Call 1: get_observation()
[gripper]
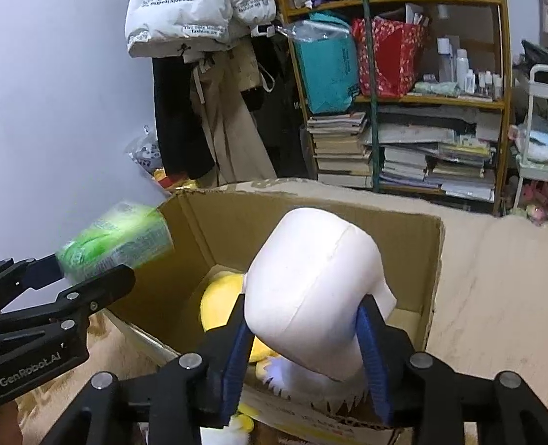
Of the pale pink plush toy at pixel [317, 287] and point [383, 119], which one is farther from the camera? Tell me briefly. Farther: point [383, 119]
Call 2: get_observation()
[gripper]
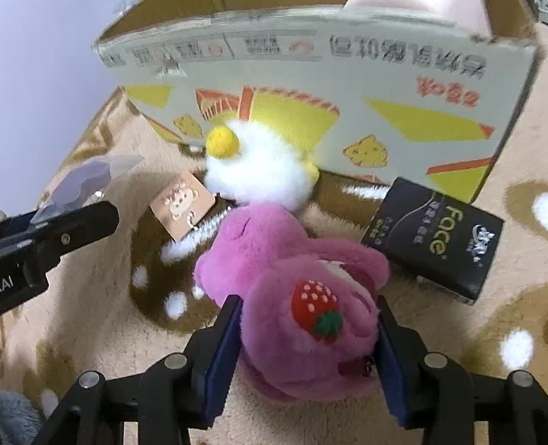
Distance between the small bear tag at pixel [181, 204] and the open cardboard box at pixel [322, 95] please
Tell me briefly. About 127 millimeters.
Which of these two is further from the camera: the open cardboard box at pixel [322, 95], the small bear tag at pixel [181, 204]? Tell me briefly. The small bear tag is the more distant one.
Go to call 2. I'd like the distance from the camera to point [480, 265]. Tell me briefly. It's roughly 114 millimeters from the lens.
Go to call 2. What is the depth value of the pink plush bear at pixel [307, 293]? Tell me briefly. It's 89 millimeters away.
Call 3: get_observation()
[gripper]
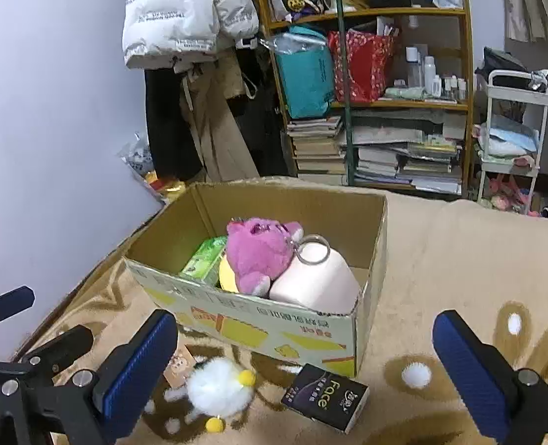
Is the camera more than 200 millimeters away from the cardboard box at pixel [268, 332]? Yes
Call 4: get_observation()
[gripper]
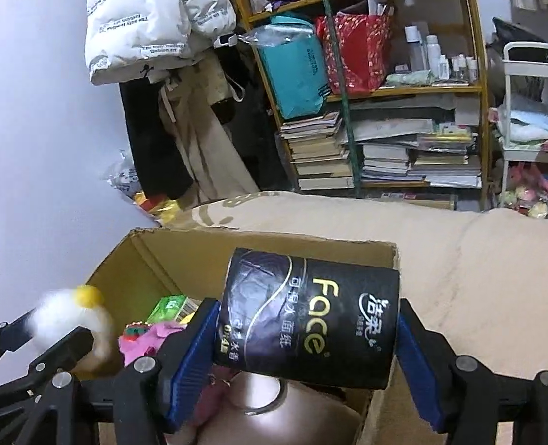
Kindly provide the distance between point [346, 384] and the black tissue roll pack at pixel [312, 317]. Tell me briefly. Roughly 28 millimeters in a straight line.
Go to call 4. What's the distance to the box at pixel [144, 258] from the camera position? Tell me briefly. It's 290 millimeters away.
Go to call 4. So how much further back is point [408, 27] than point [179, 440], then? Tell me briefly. Point [408, 27] is 609 millimeters farther back.
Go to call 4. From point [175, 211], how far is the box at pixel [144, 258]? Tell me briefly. My estimate is 878 millimeters.
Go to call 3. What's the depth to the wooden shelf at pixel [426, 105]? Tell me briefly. That's 866 millimeters.
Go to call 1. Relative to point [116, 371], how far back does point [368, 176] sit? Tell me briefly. 763 millimeters farther.
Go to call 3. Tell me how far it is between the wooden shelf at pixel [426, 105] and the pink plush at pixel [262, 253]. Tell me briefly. It comes to 924 millimeters.
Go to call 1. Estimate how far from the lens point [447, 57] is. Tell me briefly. Somewhere near 747 millimeters.
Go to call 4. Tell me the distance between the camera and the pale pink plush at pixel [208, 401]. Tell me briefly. Around 110 millimeters.
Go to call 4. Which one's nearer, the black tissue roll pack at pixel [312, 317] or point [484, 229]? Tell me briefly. the black tissue roll pack at pixel [312, 317]
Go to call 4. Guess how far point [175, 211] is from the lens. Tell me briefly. I'd estimate 1129 millimeters.
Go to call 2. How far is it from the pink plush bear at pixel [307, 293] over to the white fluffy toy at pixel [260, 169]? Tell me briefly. Straight line: 92 millimeters.
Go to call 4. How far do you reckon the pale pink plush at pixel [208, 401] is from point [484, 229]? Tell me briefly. roughly 328 millimeters
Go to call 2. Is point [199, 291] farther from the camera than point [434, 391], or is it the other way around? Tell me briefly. Point [199, 291] is the more distant one.
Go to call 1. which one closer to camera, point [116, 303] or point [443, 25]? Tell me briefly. point [116, 303]
